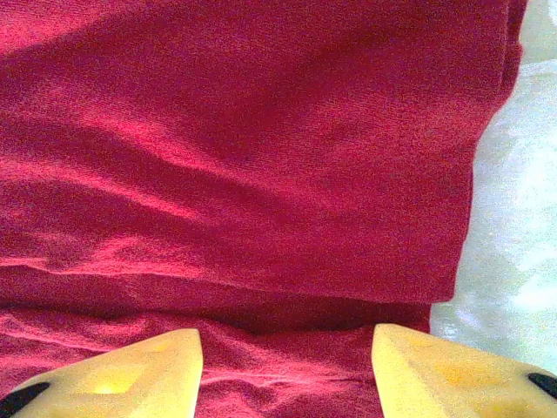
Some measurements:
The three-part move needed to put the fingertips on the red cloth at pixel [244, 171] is 15 millimeters left, 32 millimeters up and 50 millimeters forward.
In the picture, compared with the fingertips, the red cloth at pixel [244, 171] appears higher.
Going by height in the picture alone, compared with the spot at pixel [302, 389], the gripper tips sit higher.
